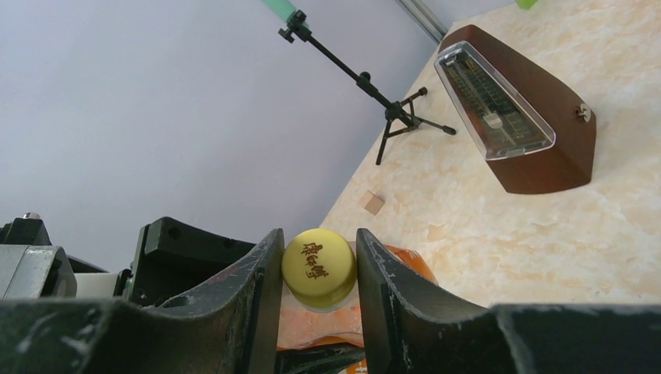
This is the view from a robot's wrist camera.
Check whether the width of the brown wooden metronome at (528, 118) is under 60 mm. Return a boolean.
false

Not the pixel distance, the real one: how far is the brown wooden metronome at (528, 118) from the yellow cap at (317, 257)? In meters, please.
around 0.298 m

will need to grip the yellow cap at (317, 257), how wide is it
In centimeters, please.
around 2.8 cm

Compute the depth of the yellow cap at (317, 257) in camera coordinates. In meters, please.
around 0.130 m

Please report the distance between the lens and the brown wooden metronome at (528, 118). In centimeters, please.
around 32.9 cm

